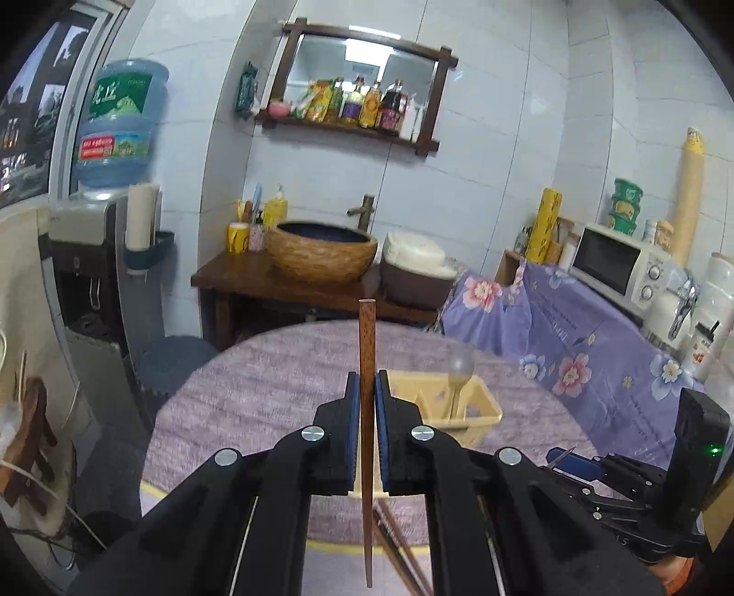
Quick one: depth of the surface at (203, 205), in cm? 74.0cm.
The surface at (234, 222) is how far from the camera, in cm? 105.4cm.
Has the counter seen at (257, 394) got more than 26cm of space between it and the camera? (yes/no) Yes.
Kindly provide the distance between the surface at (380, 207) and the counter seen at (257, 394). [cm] 98.7cm.
